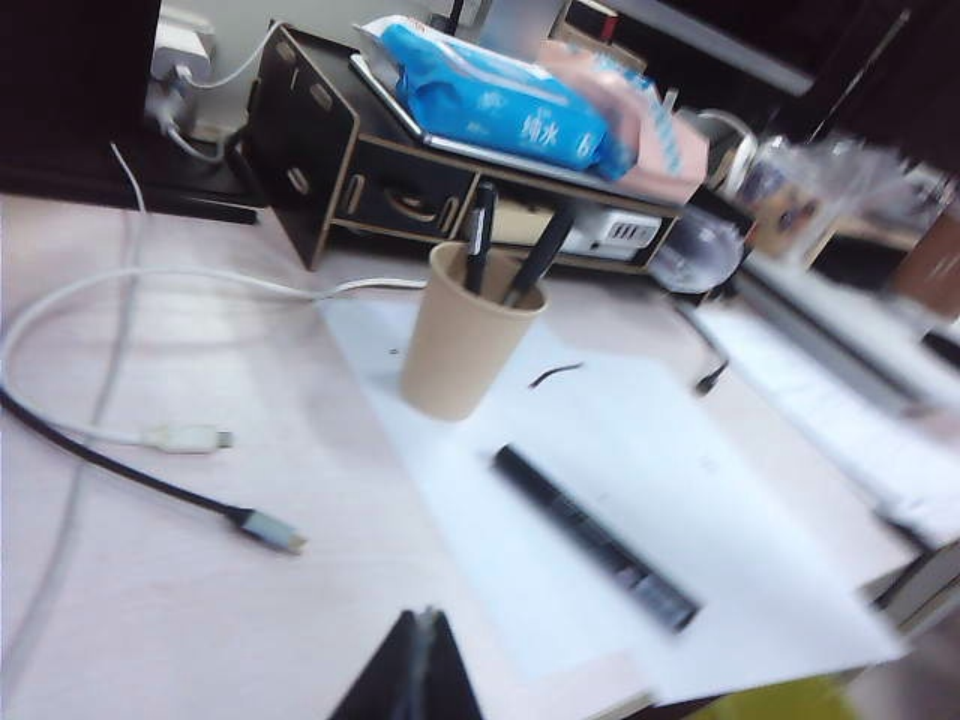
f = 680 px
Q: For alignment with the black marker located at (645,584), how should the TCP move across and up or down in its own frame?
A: right by 8.9 centimeters, down by 20.1 centimeters
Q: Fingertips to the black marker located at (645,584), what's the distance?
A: 29.6 centimeters
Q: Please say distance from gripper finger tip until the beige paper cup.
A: 29.6 centimeters
